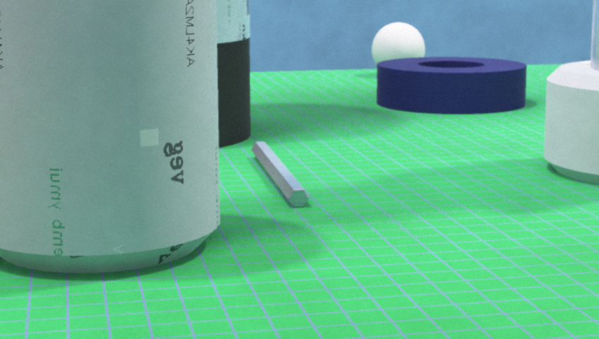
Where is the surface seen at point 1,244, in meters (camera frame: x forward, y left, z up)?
(0.275, 0.071, -0.018)

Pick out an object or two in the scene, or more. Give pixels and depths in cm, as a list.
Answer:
- ball (398, 43): 65.2 cm

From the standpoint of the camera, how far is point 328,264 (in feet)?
0.928

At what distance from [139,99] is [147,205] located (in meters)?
0.025

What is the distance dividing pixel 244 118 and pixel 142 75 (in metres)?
0.191

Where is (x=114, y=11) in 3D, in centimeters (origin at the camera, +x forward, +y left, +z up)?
(26.0, 4.2, 3.6)

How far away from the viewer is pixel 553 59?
1071 mm

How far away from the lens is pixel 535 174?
39.1 centimetres

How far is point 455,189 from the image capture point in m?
0.367

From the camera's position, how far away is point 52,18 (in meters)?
0.258

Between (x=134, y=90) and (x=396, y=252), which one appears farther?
(x=396, y=252)

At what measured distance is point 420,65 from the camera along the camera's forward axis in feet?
1.844

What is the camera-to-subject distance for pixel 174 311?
0.813ft

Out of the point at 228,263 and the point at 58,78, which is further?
the point at 228,263

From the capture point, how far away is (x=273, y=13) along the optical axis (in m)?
1.011

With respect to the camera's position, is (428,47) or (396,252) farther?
(428,47)

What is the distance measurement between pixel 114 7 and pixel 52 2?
0.014m

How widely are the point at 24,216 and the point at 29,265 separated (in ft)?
0.047
